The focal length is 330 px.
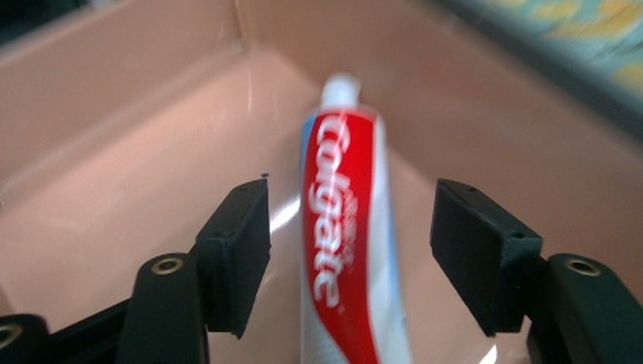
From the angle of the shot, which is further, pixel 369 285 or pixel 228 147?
pixel 228 147

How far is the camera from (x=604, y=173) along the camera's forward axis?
0.329 feet

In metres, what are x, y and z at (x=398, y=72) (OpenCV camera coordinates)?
(0.032, -0.046, 0.138)

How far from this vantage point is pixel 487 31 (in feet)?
0.335

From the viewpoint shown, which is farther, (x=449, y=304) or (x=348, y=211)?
(x=449, y=304)

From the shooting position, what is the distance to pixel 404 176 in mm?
166

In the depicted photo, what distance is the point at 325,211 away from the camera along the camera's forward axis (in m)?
0.118

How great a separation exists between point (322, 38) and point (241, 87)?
0.184ft

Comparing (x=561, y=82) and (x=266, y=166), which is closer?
(x=561, y=82)

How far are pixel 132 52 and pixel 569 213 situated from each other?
0.666 ft

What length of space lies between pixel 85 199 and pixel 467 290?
0.570 feet

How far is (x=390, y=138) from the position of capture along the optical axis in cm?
17.0

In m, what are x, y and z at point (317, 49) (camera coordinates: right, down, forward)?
(-0.002, -0.068, 0.168)

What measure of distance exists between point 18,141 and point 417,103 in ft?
0.604

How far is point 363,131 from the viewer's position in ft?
0.437

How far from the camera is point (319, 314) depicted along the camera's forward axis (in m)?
0.108

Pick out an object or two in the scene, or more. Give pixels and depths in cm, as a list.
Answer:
- pink bin [114,97]: 17.1 cm

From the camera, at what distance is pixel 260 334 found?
13.9 cm
